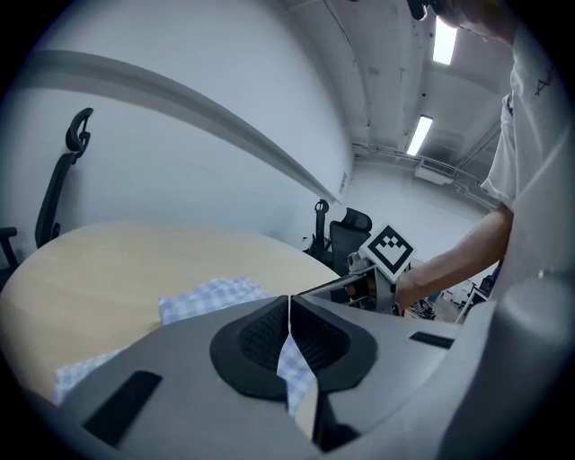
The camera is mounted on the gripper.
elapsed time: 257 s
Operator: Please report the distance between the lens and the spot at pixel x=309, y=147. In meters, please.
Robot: 1.64
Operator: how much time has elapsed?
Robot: 257 seconds
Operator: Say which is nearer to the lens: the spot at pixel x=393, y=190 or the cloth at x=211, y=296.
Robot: cloth at x=211, y=296
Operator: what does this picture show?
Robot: a gripper's view of a round light wood table with a blue and white checkered cloth on it, while a person on the right holds a device with a square black and white marker.
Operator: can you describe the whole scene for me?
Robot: it's an indoor room with white walls, bright ceiling lights and some black office chairs around. a pale round table has a checkered cloth on it, with dark gripper fingers in front. someone in a white top stands on the right, holding a device with a black and white marker.
